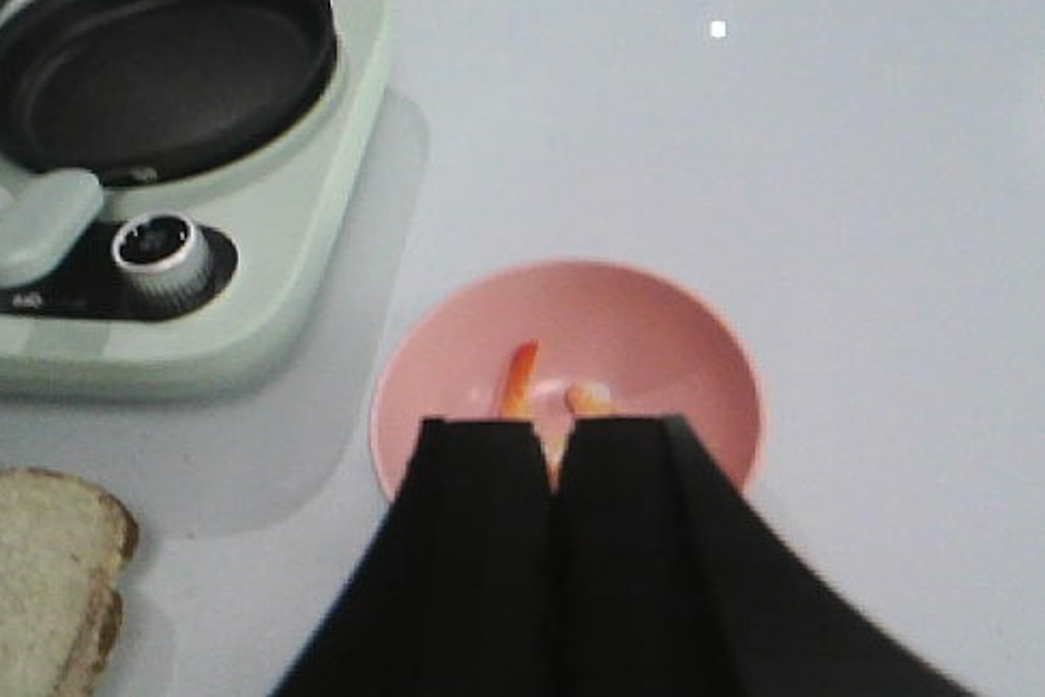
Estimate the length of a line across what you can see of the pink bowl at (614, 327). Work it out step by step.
Physical size ≈ 13.3 cm
Edge pixels: (381, 380), (755, 373)
Size in pixels = √((755 − 381)² + (380 − 373)²) = 374 px
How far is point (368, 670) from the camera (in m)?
0.077
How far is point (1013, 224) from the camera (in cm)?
48.8
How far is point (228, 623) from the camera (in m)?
0.383
